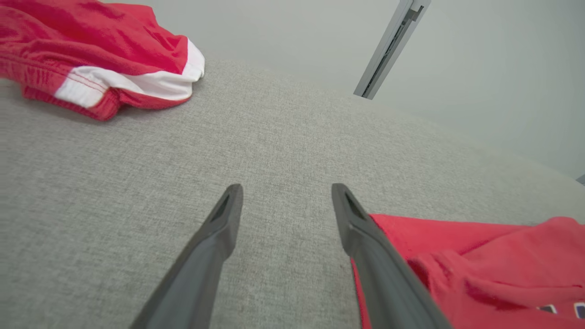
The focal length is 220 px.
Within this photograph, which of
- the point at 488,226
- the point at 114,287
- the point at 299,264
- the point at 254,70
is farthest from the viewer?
the point at 254,70

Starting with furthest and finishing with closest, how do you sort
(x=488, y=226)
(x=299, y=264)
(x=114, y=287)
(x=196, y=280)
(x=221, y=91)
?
(x=221, y=91) → (x=488, y=226) → (x=299, y=264) → (x=114, y=287) → (x=196, y=280)

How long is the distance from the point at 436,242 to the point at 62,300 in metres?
0.22

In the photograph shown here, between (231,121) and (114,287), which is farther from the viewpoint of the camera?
(231,121)

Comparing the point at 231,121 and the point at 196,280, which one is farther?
the point at 231,121

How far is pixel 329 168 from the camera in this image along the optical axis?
7.53 inches

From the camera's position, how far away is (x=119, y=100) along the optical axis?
0.16 meters

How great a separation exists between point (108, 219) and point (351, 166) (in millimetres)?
178

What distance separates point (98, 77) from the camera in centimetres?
14.6

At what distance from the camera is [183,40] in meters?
0.26

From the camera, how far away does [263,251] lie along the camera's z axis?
128 millimetres

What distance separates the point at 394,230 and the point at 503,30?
2.633 ft

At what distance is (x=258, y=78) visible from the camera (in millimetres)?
287

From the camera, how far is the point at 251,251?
0.413 feet

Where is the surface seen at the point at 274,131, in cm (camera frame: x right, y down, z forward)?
(-1.5, -4.1, 20.8)

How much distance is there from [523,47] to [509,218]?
0.73m

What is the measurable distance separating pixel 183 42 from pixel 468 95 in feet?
2.77

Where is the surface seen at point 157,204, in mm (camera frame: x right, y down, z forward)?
(-78, 18, 129)

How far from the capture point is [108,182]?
0.427 feet

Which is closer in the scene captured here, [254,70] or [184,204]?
[184,204]

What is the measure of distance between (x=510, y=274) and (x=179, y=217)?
0.23 metres

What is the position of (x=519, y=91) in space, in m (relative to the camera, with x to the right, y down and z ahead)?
(0.745, -0.272, 0.679)

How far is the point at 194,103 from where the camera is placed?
0.20 meters
